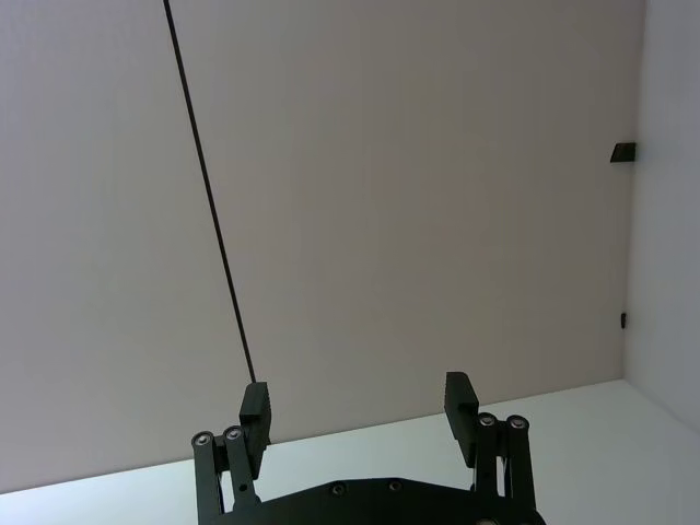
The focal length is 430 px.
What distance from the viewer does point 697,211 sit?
1.234ft

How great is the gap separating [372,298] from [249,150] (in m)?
0.19

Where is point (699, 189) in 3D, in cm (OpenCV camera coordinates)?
(30.6, -6.4, 37.1)

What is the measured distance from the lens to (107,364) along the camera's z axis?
434 millimetres

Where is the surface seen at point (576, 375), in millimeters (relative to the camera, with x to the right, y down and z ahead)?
(265, 130, 495)

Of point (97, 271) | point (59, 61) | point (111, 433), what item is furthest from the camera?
point (111, 433)

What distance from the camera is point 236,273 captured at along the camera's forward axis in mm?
422

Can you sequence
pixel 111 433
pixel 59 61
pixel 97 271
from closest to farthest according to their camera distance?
pixel 59 61 → pixel 97 271 → pixel 111 433

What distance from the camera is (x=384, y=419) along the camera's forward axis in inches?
19.09

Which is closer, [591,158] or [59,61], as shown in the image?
[59,61]

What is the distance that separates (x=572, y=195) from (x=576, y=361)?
0.19m

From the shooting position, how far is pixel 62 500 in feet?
1.44

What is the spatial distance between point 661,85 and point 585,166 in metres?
0.09

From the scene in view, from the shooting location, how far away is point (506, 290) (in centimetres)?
45.5

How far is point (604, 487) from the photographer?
389 mm

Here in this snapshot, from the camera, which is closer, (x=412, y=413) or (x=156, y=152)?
(x=156, y=152)

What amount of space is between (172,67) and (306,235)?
0.19 m

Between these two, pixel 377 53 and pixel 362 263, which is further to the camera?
pixel 362 263

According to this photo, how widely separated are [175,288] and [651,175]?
0.48m

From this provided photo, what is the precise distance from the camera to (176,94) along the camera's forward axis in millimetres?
374

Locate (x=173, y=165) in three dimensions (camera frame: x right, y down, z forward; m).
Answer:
(-0.158, -0.088, 0.389)

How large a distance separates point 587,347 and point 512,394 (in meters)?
0.10

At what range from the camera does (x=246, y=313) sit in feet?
1.42
